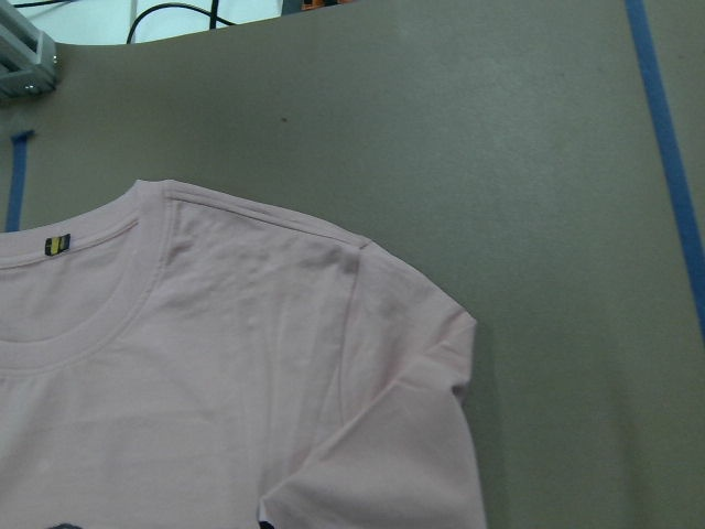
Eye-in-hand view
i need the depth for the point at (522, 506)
24.6 cm

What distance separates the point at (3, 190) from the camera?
34.4 cm

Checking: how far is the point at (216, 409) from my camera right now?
28.1 cm

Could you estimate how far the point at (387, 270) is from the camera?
28.3 cm

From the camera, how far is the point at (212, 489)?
27.1 cm

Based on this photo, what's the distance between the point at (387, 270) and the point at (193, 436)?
14.0 cm

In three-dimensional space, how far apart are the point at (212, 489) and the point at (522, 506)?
15.9 cm

